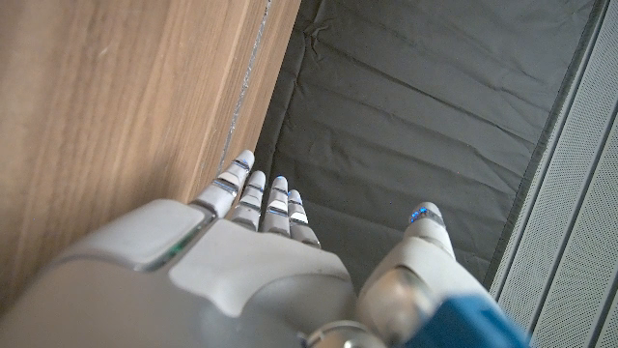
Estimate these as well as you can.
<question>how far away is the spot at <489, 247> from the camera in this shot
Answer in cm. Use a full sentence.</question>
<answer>In this image, the depth of the spot at <489, 247> is roughly 68.3 centimeters.</answer>
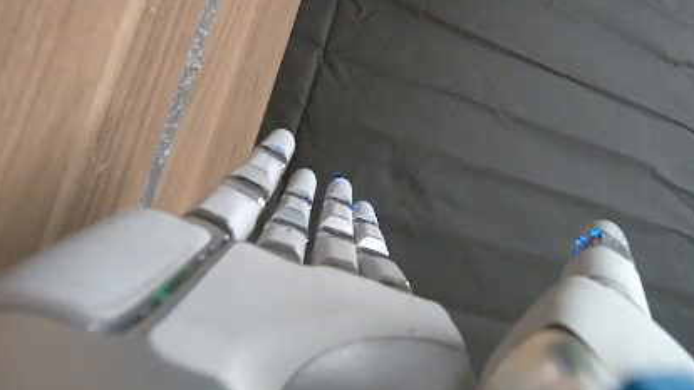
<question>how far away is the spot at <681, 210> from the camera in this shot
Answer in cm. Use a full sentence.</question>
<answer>In this image, the depth of the spot at <681, 210> is roughly 56.0 centimeters.</answer>
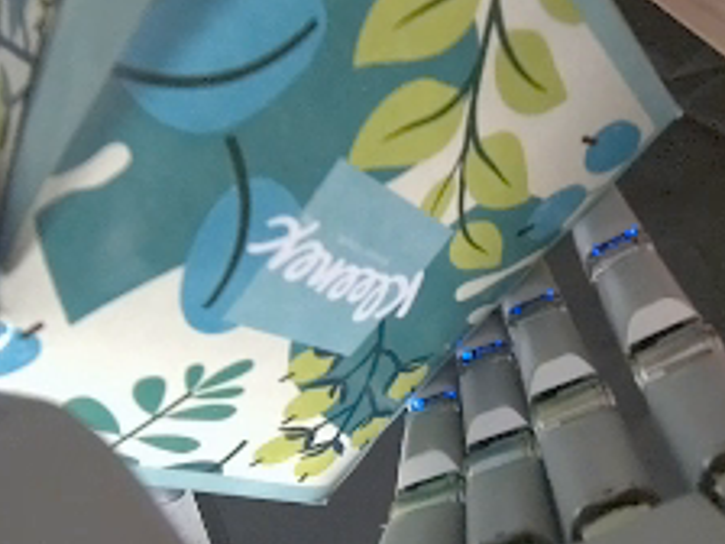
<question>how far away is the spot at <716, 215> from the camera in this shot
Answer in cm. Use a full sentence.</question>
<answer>In this image, the depth of the spot at <716, 215> is roughly 65.0 centimeters.</answer>
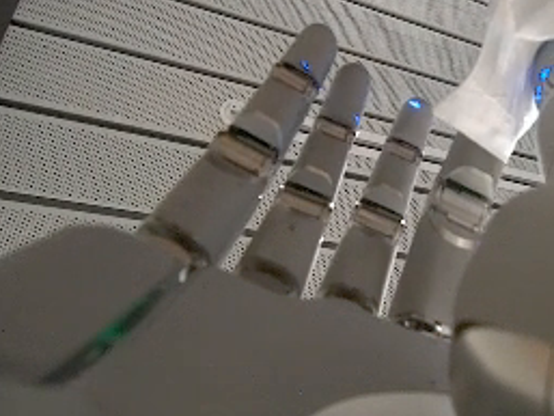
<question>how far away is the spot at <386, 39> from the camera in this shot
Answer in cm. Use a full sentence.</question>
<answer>In this image, the depth of the spot at <386, 39> is roughly 155.9 centimeters.</answer>
